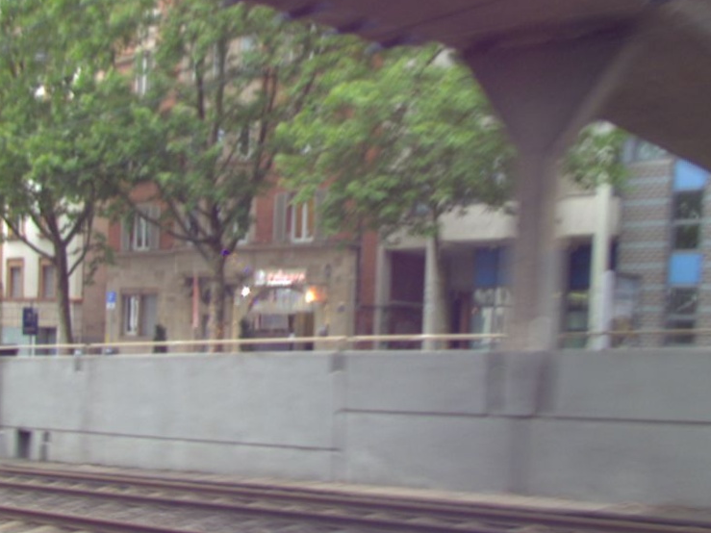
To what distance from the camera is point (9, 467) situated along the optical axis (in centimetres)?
1967

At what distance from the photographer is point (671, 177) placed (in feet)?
99.1

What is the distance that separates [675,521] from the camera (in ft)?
36.0

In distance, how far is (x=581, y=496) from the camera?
12406mm

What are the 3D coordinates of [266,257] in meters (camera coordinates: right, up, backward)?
(-3.63, 0.32, -38.69)

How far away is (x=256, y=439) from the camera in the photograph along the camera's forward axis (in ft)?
50.9

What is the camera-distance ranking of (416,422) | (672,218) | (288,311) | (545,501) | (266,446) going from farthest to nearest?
(288,311) > (672,218) > (266,446) > (416,422) > (545,501)

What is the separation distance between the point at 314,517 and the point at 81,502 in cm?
338

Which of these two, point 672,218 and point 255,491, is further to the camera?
point 672,218

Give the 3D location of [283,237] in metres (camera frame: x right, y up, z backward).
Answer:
(-2.91, 1.11, -38.21)

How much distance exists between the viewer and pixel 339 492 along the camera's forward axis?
46.6 feet

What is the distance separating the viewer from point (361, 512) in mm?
12066

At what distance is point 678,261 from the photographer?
2989cm

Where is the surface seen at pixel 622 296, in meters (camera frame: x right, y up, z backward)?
(5.75, -0.70, -21.73)

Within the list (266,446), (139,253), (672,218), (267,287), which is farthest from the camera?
(139,253)

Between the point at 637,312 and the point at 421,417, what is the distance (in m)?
9.97

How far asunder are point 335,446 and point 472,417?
2.39 meters

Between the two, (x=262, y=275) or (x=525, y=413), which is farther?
(x=262, y=275)

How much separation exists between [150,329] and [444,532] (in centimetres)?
3408

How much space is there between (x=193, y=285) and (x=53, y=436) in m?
21.9

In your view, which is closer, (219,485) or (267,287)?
(219,485)

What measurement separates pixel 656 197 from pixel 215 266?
14299 millimetres

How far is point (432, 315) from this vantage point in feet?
110
